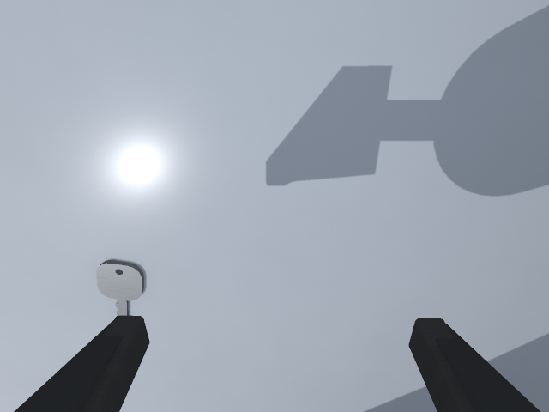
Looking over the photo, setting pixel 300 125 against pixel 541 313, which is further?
pixel 541 313

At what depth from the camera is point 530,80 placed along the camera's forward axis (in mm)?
133

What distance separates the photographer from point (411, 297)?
182 millimetres

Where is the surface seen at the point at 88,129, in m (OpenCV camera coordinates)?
(-0.084, -0.035, 0.142)

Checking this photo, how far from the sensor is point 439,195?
0.510ft

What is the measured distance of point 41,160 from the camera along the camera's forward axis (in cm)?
14.9

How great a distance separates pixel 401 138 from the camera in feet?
0.47

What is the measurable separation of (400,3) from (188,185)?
0.388 ft

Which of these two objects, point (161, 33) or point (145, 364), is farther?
point (145, 364)

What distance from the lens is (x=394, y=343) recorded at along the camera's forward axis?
0.650 ft

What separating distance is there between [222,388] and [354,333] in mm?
100

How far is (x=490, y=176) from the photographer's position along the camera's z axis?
15.1cm

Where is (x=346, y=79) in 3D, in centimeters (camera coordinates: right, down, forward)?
(3.0, -5.4, 13.3)

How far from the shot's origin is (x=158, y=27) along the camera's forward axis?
125 millimetres

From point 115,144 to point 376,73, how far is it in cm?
12.1

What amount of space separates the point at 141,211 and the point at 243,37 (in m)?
0.10

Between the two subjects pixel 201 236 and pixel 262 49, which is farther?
pixel 201 236

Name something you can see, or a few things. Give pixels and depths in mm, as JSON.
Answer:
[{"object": "key", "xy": [120, 283], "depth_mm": 175}]
